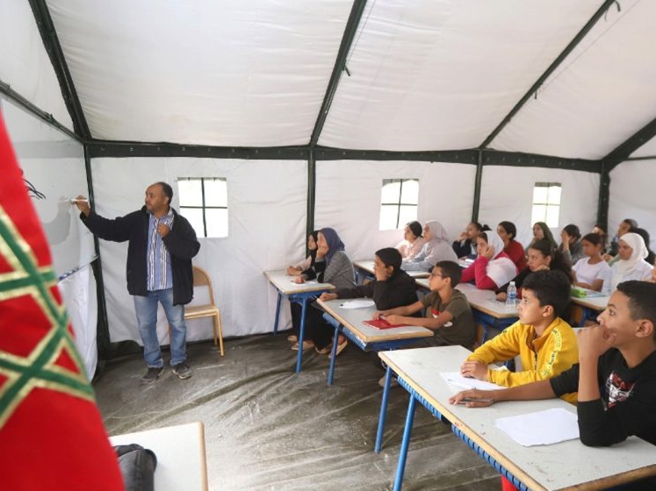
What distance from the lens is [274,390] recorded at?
3201 millimetres

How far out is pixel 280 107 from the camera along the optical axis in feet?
11.9

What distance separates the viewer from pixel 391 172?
15.6 feet

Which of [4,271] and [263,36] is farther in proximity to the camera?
[263,36]

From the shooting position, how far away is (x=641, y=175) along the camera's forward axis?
19.0 ft

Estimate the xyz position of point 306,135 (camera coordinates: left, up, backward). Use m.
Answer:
(0.21, 1.12, -4.14)

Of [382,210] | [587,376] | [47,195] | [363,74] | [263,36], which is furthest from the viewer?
[382,210]

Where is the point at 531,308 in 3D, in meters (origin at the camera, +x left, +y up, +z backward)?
(-0.91, -0.28, -1.83)

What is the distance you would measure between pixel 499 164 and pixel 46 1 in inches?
191

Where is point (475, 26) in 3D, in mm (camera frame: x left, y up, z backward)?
(-1139, 1693, -3158)

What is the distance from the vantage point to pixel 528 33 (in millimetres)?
3360

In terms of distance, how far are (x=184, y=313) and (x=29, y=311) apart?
3.71 metres

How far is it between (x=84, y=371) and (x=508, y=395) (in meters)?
1.57

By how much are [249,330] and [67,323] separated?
4.21m

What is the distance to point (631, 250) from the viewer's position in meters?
3.63

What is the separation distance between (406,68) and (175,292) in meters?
2.68

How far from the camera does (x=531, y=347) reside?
188 cm

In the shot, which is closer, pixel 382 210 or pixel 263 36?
pixel 263 36

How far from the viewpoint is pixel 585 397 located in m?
1.26

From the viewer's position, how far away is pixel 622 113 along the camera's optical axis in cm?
502

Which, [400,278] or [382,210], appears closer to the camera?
[400,278]

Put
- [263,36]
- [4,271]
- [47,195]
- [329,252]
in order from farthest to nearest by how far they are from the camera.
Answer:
1. [329,252]
2. [263,36]
3. [47,195]
4. [4,271]

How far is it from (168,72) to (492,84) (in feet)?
9.57
